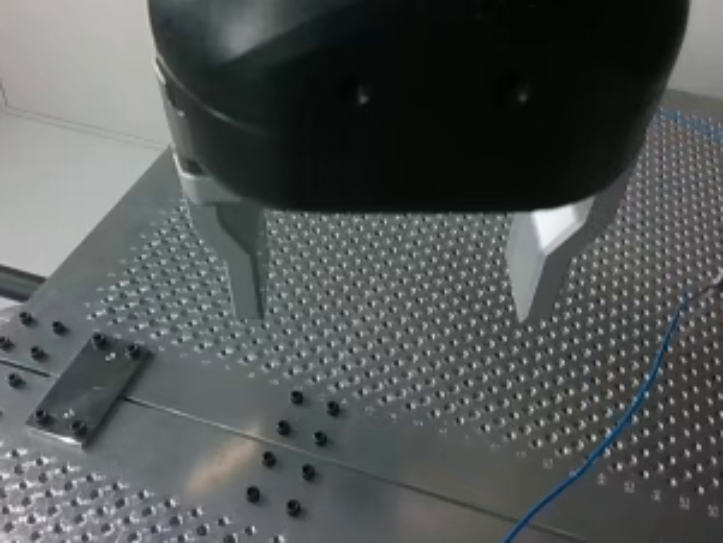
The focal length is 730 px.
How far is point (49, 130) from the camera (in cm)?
206.9
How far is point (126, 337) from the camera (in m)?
0.613
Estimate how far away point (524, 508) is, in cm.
51.8
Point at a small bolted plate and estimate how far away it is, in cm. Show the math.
Pixel: (66, 416)
Opposite edges: (53, 438), (120, 341)
Apparent size = √((120 - 53)² + (438 - 341)²) = 118 px
Real size ≈ 9.6 cm
Distance from the camera = focal length × real size / apparent size = 730 × 9.6 / 118 = 59.4 cm
